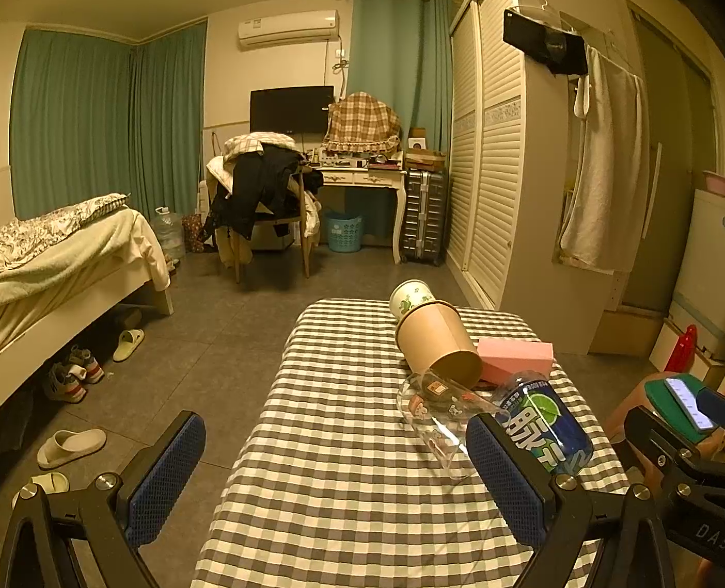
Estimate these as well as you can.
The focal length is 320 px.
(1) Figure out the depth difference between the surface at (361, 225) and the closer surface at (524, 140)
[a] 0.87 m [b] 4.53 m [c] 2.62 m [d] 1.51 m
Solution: [d]
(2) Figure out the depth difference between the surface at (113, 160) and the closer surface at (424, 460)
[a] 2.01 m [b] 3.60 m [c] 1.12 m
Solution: [a]
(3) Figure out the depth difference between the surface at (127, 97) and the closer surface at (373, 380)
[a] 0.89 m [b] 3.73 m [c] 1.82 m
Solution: [c]
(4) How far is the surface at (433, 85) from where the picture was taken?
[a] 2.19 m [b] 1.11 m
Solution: [a]
